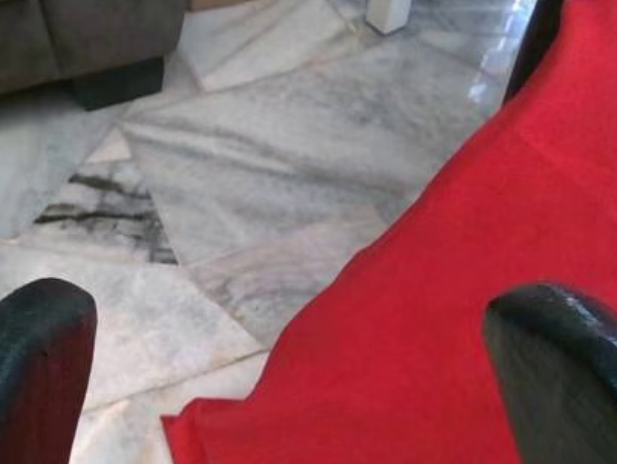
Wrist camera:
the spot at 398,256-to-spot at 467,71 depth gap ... 54.3 cm
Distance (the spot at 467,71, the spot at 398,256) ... 61.9 cm
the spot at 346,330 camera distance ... 40.8 cm
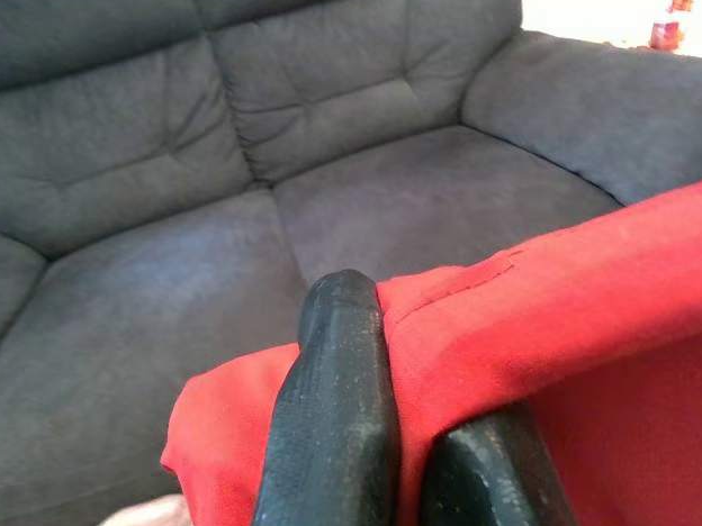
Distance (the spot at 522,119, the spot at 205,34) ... 61.0 cm
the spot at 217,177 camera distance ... 89.6 cm
